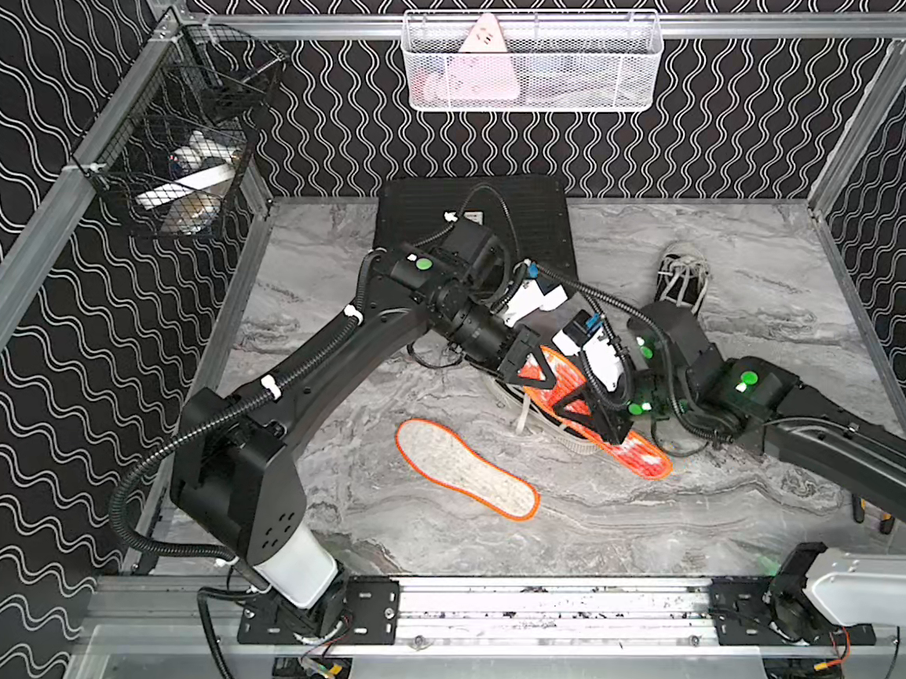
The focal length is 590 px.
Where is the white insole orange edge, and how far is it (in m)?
(436, 450), 0.891 m
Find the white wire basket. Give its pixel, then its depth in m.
(492, 60), 0.942 m
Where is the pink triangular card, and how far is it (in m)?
(496, 78), 0.889 m
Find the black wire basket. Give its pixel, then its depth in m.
(171, 156), 0.854 m
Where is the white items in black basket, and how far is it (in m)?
(201, 171), 0.763 m
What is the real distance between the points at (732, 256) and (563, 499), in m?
0.582
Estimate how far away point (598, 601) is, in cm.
77.4
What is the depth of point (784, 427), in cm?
52.1
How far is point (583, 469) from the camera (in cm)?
88.2
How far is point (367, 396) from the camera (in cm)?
95.6
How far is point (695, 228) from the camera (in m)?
1.191
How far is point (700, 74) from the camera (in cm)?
104.9
